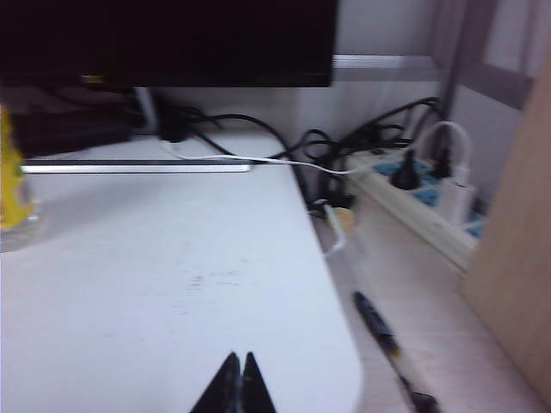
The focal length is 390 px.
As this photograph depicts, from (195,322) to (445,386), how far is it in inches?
6.71

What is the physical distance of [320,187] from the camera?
49.9 centimetres

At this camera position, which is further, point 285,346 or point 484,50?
point 484,50

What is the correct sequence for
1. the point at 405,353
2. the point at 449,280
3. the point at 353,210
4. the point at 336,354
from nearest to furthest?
1. the point at 336,354
2. the point at 405,353
3. the point at 449,280
4. the point at 353,210

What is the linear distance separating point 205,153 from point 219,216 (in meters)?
0.150

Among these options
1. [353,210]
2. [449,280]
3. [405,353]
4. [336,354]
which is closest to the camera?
[336,354]

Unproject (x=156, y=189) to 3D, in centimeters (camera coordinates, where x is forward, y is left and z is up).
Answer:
(40.2, 12.7, 1.6)

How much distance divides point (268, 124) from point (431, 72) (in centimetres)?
24.4

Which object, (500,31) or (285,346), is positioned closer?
(285,346)

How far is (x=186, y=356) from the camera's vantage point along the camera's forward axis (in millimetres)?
223

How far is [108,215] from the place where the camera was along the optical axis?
35.6 centimetres

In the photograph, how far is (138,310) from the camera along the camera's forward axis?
0.254 metres

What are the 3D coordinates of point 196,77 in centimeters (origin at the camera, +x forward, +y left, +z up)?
(43.5, 9.3, 14.1)

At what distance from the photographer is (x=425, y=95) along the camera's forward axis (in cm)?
57.8

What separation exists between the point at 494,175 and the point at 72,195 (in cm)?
47.5

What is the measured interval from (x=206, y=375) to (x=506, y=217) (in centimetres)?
23.2

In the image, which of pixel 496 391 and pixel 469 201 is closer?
pixel 496 391

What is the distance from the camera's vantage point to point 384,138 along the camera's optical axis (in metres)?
0.572

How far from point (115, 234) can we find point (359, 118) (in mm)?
395

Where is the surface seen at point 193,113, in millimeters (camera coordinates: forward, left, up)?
(545, 121, 128)

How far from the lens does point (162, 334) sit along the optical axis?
0.237 m

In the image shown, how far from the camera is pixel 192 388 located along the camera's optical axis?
206 millimetres

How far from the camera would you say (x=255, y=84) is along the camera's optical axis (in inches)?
17.42
